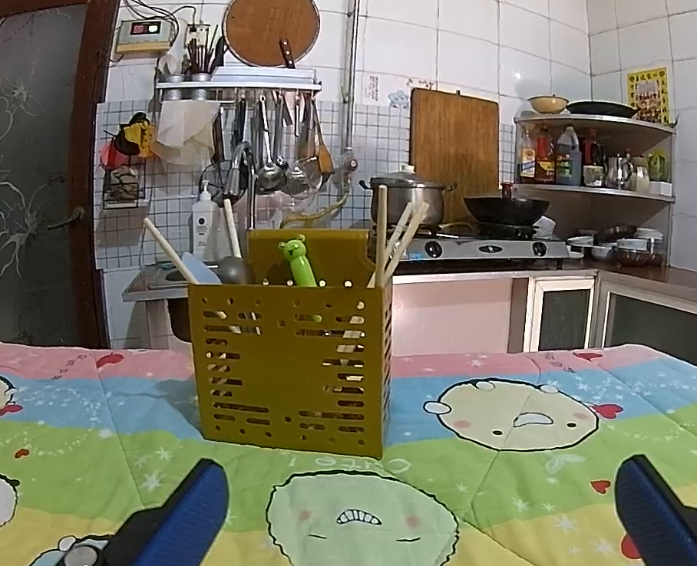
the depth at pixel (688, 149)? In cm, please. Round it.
164
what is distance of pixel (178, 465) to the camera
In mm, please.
318
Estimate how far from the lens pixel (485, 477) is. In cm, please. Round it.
30
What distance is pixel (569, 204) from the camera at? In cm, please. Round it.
211
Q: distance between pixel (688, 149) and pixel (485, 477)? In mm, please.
2077
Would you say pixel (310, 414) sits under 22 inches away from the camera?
yep
